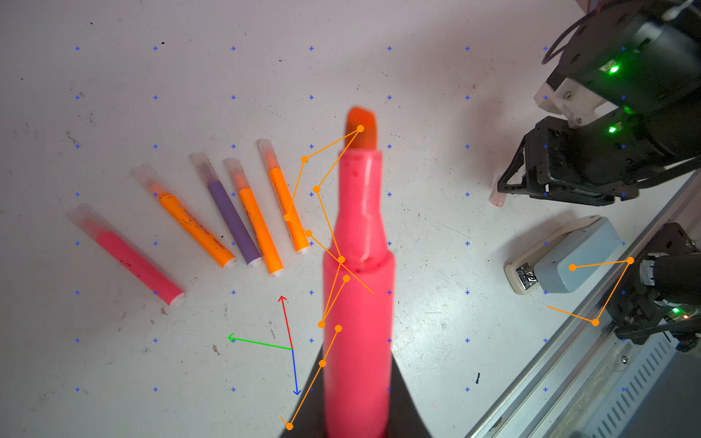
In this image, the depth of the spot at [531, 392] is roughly 29.9 cm.
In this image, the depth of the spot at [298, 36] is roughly 33.8 cm.
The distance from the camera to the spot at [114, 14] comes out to 29.8 cm.
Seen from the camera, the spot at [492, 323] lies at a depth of 30.8 cm.
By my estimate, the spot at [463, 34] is 39.4 cm from the camera.
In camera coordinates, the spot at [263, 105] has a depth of 30.9 cm.
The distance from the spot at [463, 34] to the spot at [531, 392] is 48.6 cm.
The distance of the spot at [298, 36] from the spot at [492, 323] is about 43.7 cm.
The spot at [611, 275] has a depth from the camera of 35.3 cm.
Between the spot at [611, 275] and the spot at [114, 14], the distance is 73.5 cm.
